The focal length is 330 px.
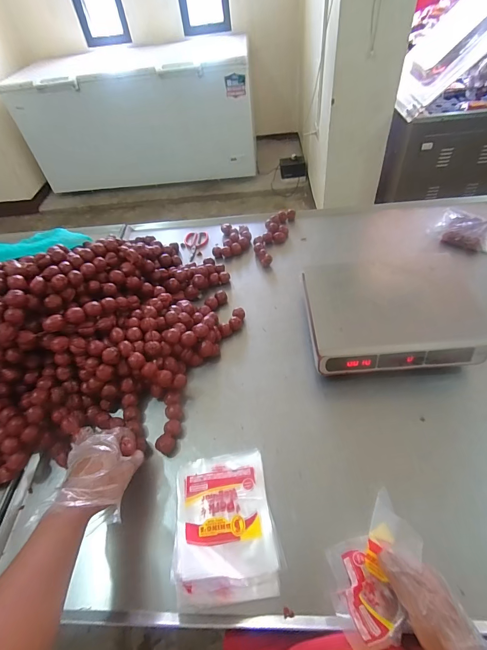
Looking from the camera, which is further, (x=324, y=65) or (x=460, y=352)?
(x=324, y=65)

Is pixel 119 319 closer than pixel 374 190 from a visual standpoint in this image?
Yes

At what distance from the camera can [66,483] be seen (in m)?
0.541

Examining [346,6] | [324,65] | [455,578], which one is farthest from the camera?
[324,65]

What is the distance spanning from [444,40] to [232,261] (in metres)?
1.626

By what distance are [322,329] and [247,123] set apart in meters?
2.208

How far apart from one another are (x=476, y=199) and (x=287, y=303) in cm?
71.1

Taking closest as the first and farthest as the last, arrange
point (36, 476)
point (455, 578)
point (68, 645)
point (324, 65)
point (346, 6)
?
point (455, 578), point (36, 476), point (68, 645), point (346, 6), point (324, 65)

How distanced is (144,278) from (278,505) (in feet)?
2.020

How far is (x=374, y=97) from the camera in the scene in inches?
61.40

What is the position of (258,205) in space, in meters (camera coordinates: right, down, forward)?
(0.114, -0.896, 2.493)

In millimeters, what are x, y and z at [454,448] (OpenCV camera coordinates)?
(393, 230, 621)

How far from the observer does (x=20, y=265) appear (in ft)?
2.308

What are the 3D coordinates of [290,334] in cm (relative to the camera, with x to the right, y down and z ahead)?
(11.8, 2.3, 83.4)

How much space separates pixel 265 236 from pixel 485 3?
1.523m

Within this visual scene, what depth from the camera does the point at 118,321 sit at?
0.760 m

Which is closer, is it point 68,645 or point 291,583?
point 291,583

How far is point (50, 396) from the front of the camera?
666 mm

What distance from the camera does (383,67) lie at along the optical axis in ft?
4.818

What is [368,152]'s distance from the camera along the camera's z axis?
175.0 cm

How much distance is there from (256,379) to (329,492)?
0.273m

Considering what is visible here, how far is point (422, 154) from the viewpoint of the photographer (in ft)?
5.354

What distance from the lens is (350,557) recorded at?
0.465m
